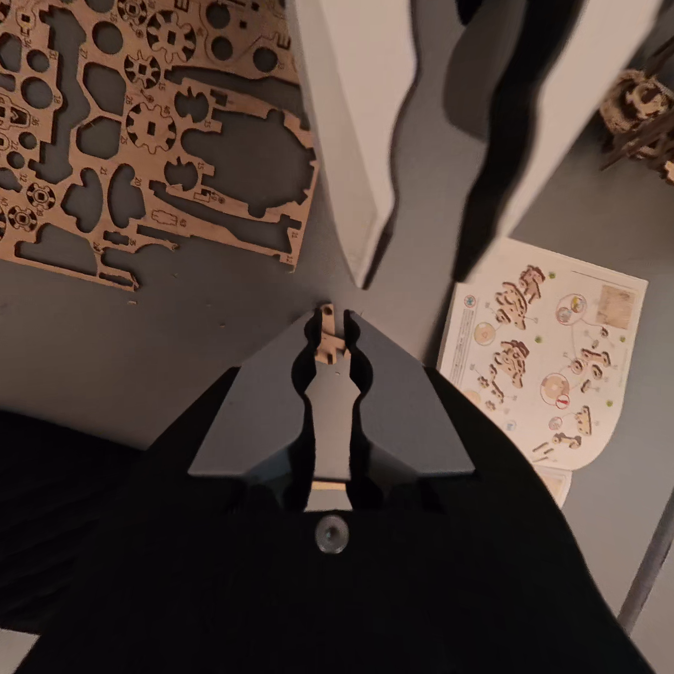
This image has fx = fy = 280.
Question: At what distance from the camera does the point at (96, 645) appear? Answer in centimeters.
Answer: 3.9 centimeters

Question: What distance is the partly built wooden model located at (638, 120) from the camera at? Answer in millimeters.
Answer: 156 millimeters

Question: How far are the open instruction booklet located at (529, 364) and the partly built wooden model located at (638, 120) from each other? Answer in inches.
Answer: 5.8 inches

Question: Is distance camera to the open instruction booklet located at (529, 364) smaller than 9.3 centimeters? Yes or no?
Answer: no

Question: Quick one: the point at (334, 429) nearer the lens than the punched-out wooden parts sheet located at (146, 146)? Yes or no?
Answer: no

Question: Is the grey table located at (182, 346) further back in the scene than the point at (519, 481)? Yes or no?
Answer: yes

